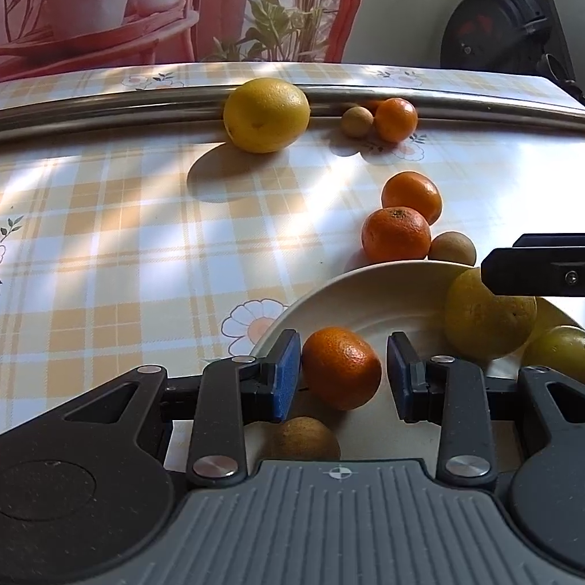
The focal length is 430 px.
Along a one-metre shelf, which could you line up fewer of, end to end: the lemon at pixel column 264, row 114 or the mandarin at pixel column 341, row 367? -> The lemon
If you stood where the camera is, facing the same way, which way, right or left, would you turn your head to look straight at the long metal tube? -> Left
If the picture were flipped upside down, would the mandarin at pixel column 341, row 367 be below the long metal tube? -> No
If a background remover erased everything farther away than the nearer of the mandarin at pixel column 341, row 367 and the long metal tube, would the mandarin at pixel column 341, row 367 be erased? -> No
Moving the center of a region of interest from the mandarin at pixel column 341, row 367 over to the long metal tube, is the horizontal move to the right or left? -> Left
